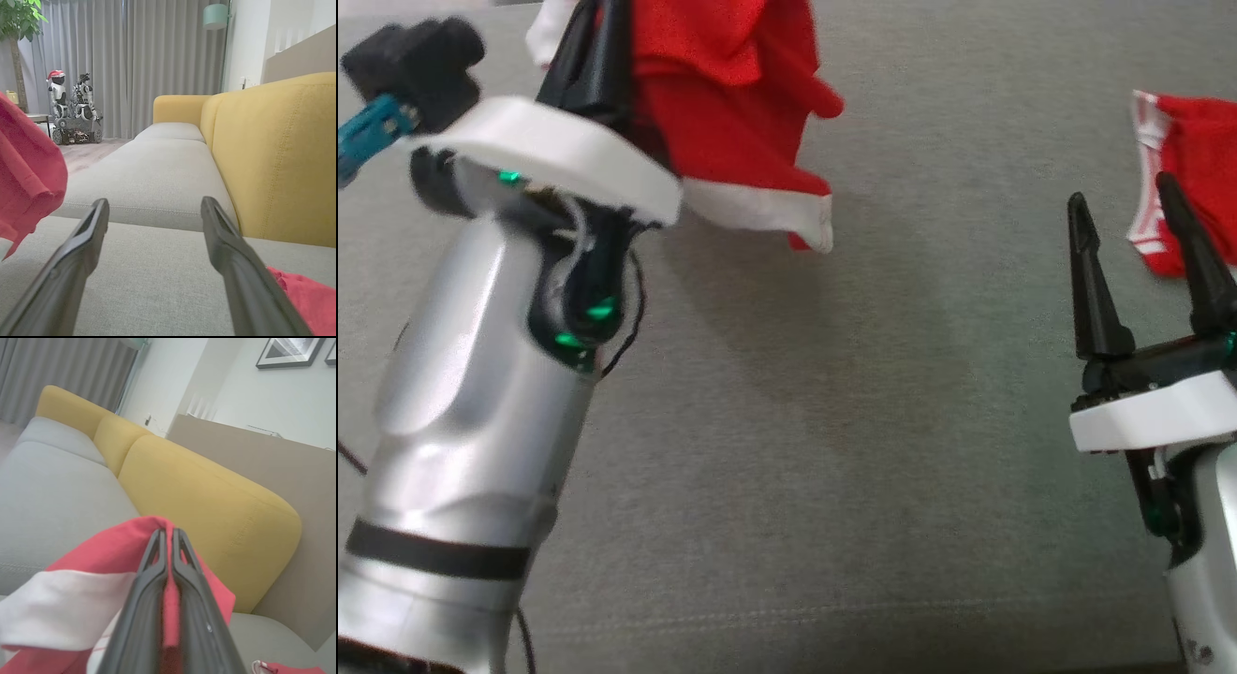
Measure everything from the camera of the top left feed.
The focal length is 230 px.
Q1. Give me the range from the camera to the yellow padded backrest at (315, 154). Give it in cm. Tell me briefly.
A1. In camera coordinates, the yellow padded backrest at (315, 154) has a depth of 48.1 cm.

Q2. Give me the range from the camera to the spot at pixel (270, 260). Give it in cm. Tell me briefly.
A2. In camera coordinates, the spot at pixel (270, 260) has a depth of 35.4 cm.

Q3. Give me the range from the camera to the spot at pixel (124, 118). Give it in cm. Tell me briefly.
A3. In camera coordinates, the spot at pixel (124, 118) has a depth of 382.0 cm.

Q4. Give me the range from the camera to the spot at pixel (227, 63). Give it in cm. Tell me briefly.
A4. In camera coordinates, the spot at pixel (227, 63) has a depth of 327.6 cm.

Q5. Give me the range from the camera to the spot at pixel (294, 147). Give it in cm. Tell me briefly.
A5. In camera coordinates, the spot at pixel (294, 147) has a depth of 49.1 cm.

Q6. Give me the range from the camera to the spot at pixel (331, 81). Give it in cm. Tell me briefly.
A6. In camera coordinates, the spot at pixel (331, 81) has a depth of 48.2 cm.

